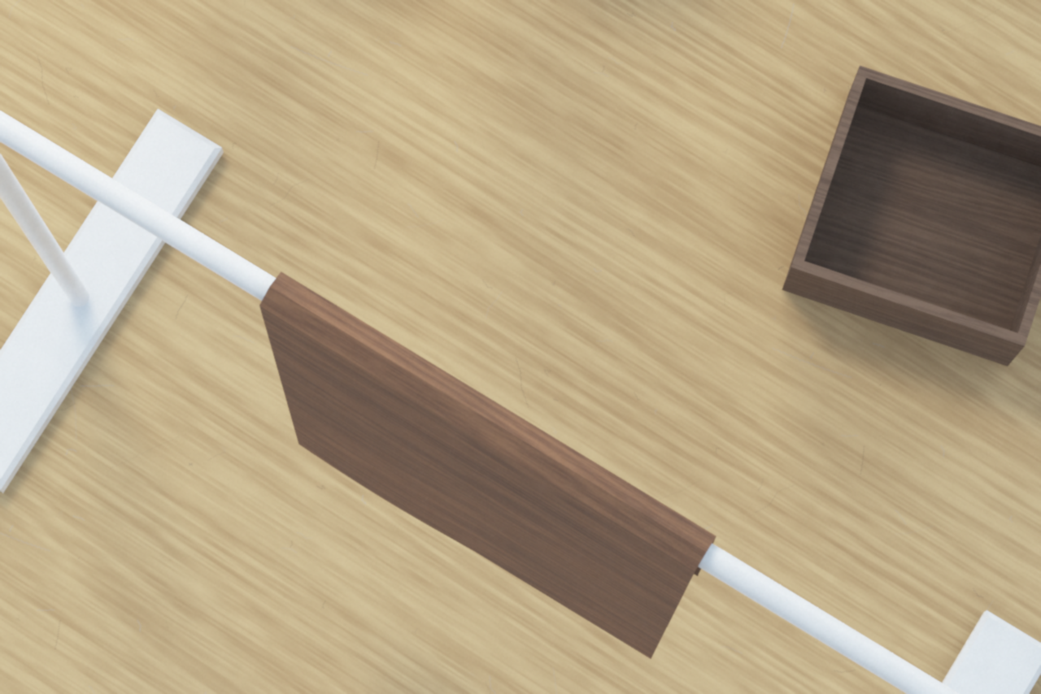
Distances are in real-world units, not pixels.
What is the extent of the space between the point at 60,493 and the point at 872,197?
340mm

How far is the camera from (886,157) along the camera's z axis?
137.1 centimetres

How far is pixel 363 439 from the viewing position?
1.15 m

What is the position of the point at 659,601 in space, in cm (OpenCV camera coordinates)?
(4.4, 8.1, 110.2)

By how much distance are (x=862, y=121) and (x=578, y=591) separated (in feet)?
0.91

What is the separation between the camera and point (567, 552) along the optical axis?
3.673 feet

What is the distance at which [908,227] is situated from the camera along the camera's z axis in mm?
1367

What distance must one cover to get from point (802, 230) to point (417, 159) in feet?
0.51

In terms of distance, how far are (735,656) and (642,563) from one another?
29.9 centimetres

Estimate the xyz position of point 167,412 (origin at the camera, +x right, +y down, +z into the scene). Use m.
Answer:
(-0.138, 0.026, 1.356)

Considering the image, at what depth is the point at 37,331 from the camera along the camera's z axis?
4.426ft

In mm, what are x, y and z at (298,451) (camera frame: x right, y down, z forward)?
(-87, 41, 1353)

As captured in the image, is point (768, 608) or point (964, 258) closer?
point (768, 608)

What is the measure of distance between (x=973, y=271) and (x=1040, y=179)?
46 millimetres

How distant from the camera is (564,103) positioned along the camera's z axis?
1.38 metres

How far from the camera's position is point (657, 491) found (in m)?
1.35

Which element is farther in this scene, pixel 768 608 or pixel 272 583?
pixel 272 583

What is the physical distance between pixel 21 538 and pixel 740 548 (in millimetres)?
280

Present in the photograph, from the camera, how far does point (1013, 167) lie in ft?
4.50

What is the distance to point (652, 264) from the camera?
1.37m
